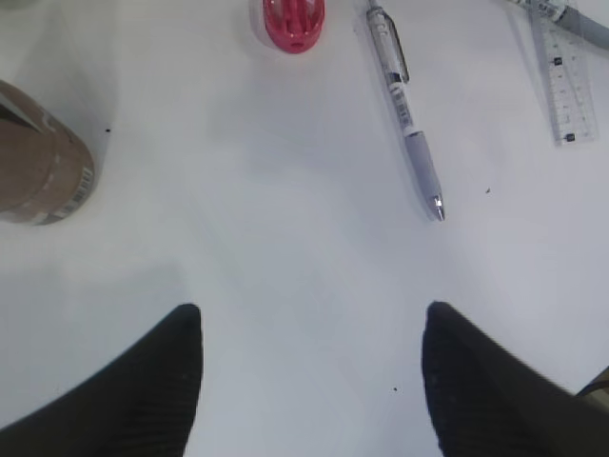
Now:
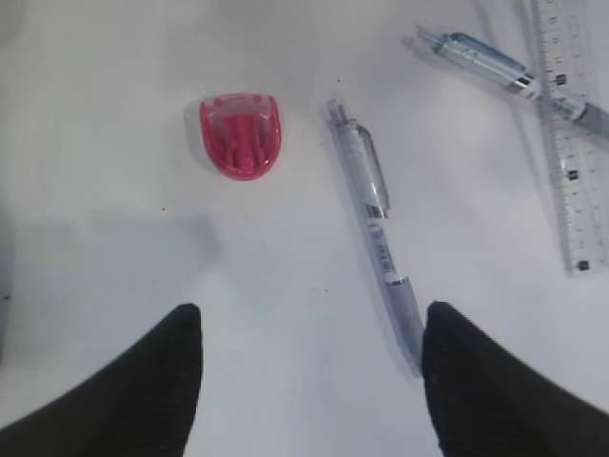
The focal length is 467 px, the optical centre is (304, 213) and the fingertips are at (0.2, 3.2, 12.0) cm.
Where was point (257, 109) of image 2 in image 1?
out of view
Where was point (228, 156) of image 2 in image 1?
[283, 24]
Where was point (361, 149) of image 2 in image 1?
[386, 30]
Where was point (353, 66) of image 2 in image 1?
out of view
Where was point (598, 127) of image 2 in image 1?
[577, 24]
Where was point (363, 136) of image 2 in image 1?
[387, 21]
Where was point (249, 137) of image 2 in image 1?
[299, 13]
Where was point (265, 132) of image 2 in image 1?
[311, 12]
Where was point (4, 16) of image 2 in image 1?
out of view
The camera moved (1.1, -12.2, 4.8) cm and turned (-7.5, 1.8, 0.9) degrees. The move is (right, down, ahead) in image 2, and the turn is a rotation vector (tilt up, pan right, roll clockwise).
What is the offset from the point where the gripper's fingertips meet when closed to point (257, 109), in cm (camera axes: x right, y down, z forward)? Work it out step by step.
In image 1: out of view, so can't triangulate
Estimated depth ≈ 21.7 cm
Right of the camera = (x - centre x) × depth / focal length = (257 - 304) × 21.7 / 467 = -2.2 cm
Down from the camera = (y - centre y) × depth / focal length = (109 - 213) × 21.7 / 467 = -4.8 cm
From the fingertips = (right, down, depth) - fingertips = (-2.2, -4.8, 21.7) - (0.2, 3.2, 12.0) = (-2.4, -8.0, 9.7) cm
Between the fingers? no
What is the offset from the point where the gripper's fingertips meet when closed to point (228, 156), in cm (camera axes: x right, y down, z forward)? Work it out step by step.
In image 1: (283, 24)
Lens distortion: small
With the camera's turn undone = (283, 24) rotated by (7.5, -1.8, -0.9) degrees = (263, -52)
Parallax in y = -52 - 156 = -208 px
Pixels from centre = -52 - 213 = -265 px
Depth = (focal length × move down - pixels from centre × move ahead) / parallax = (467 × (-12.2) - (-265) × 4.8) / (-208) = (-5697.4 - (-1272)) / (-208) = -4425.4 / (-208) = 21.3 cm
Right of the camera = (x - centre x) × depth / focal length = (228 - 304) × 21.3 / 467 = -3.5 cm
Down from the camera = (y - centre y) × depth / focal length = (156 - 213) × 21.3 / 467 = -2.6 cm
From the fingertips = (right, down, depth) - fingertips = (-3.5, -2.6, 21.3) - (0.2, 3.2, 12.0) = (-3.7, -5.8, 9.3) cm
Between the fingers? no
